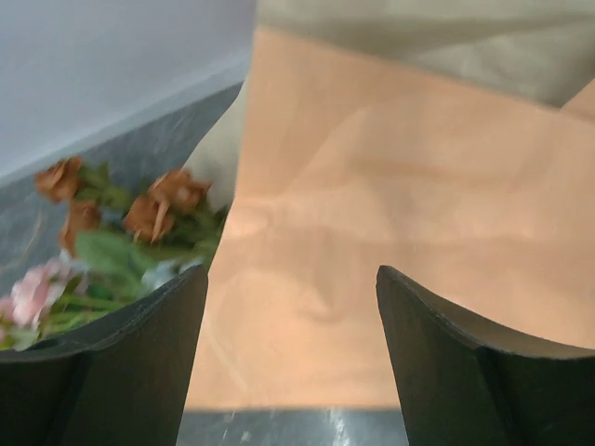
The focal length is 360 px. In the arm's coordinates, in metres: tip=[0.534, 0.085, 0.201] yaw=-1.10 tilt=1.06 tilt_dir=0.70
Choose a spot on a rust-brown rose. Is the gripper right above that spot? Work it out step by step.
Rust-brown rose: pixel (57, 183)
Going straight down, the gripper lands at: (363, 276)
Error right in the picture ≈ -0.275 m
Error up in the picture ≈ 0.090 m
Picture right, in the arm's axes = (cos(yaw), sin(yaw)) = (cos(-1.10), sin(-1.10)) = (0.454, -0.891)
Picture up, in the arm's axes = (-sin(yaw), cos(yaw)) = (0.891, 0.454)
Move = error right × picture right + error up × picture up = -0.275 × (0.454, -0.891) + 0.090 × (0.891, 0.454) = (-0.045, 0.286) m
New position = tip + move = (0.534, 0.085) + (-0.045, 0.286) = (0.489, 0.371) m
Length of the move = √((-0.045)² + 0.286²) = 0.290 m
Lined up (within 0.02 m)? 0.290 ≥ 0.02, so no
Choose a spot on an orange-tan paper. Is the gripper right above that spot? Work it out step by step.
Orange-tan paper: pixel (376, 163)
Going straight down, the gripper lands at: (363, 276)
Error right in the picture ≈ 0.016 m
Error up in the picture ≈ 0.086 m
Picture right, in the arm's axes = (cos(yaw), sin(yaw)) = (cos(-1.10), sin(-1.10)) = (0.454, -0.891)
Picture up, in the arm's axes = (-sin(yaw), cos(yaw)) = (0.891, 0.454)
Move = error right × picture right + error up × picture up = 0.016 × (0.454, -0.891) + 0.086 × (0.891, 0.454) = (0.084, 0.025) m
New position = tip + move = (0.534, 0.085) + (0.084, 0.025) = (0.618, 0.110) m
Length of the move = √(0.084² + 0.025²) = 0.088 m
Lined up (within 0.02 m)? 0.088 ≥ 0.02, so no
